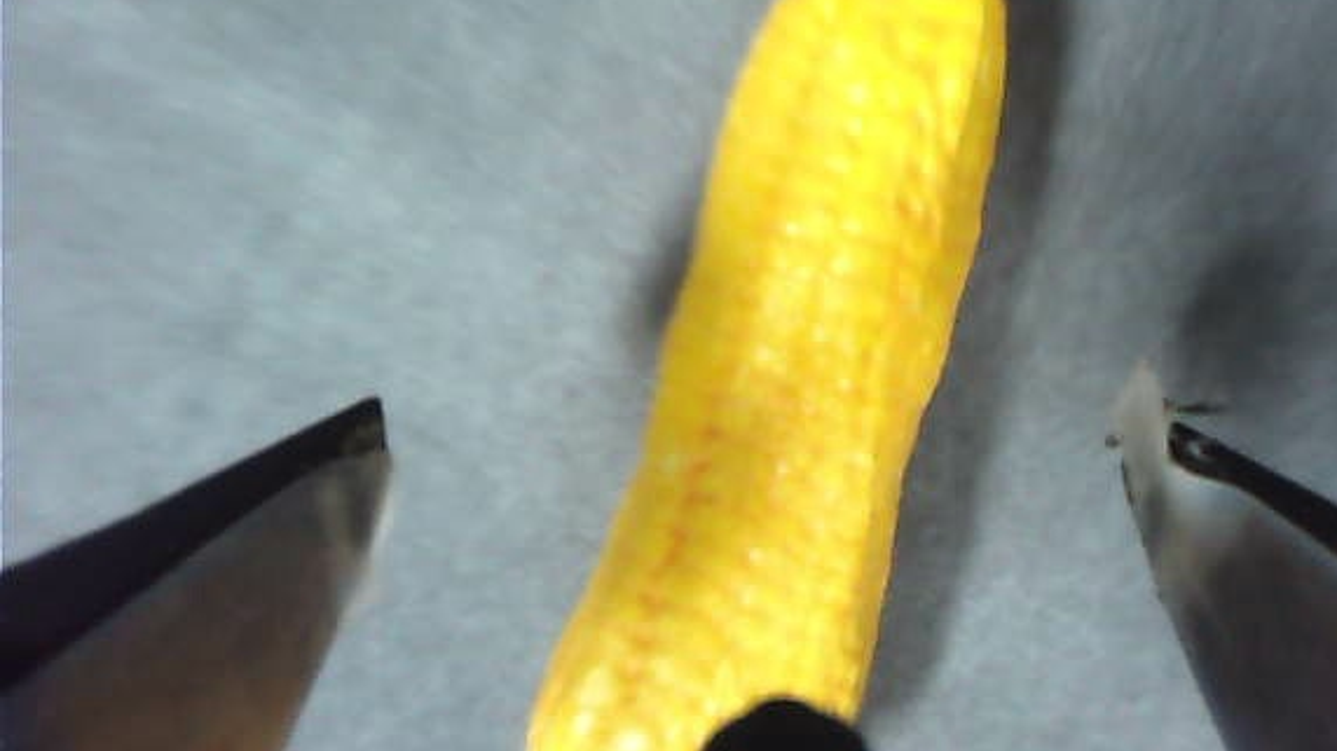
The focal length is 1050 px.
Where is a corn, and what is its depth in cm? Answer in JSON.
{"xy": [736, 590], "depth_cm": 12.2}
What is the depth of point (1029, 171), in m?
0.15
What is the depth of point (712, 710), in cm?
12.0
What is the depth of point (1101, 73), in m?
0.15
